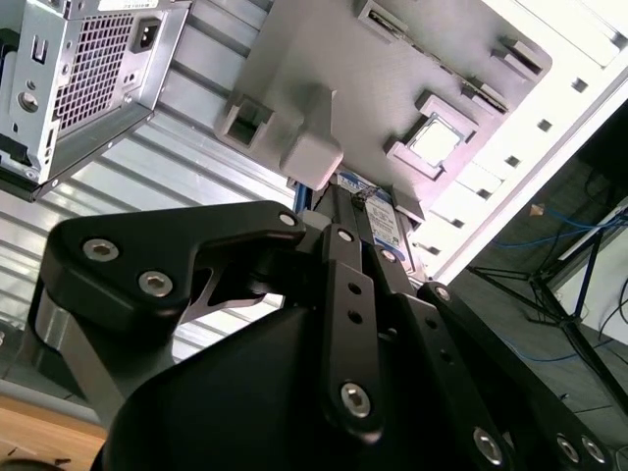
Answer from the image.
The range offset of the point at (86,33) beyond the point at (249,415) is 14.7 cm.
The point at (590,317) sits 138.2 cm from the camera.
Straight-line distance, the point at (590,317) to the point at (249,415): 168.4 cm.
The depth of the point at (475,305) is 152.8 cm.
